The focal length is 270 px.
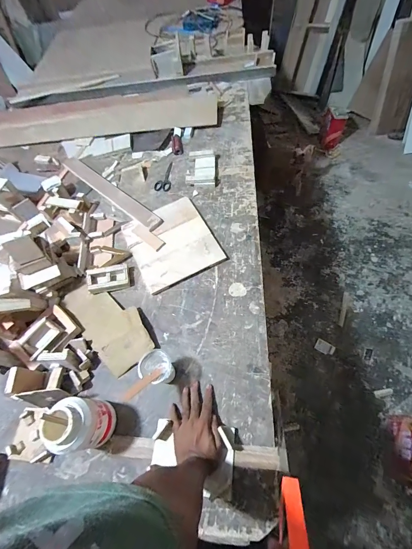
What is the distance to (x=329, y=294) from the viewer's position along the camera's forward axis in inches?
62.65

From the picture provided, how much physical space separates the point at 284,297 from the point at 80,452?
1.287m

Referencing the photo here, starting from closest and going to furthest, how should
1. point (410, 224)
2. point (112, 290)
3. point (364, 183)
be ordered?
1. point (112, 290)
2. point (410, 224)
3. point (364, 183)

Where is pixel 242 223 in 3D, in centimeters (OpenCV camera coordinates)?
(11.7, -16.0, 85.1)

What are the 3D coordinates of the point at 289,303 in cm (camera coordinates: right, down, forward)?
(49.7, 17.3, 159.3)

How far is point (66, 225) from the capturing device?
84.2 cm

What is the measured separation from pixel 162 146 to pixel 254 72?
2.113ft

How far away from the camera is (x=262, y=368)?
2.099 feet

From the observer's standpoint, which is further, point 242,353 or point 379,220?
point 379,220

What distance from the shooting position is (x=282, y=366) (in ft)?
4.777

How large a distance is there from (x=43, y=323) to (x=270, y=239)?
57.73 inches

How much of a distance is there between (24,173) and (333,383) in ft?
5.595

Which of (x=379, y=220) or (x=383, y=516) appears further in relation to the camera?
(x=379, y=220)

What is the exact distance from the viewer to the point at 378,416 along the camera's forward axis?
1269mm

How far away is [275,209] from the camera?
78.43 inches

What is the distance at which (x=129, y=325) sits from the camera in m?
0.693

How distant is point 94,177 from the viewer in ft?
3.344

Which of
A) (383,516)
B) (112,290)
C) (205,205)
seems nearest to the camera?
(112,290)

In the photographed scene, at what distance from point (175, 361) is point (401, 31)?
2.557 metres

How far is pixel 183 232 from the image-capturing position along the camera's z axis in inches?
32.90

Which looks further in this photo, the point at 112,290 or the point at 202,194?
the point at 202,194

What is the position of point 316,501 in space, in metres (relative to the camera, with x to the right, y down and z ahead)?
(0.492, 1.009, 1.193)

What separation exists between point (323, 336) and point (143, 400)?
1.159m
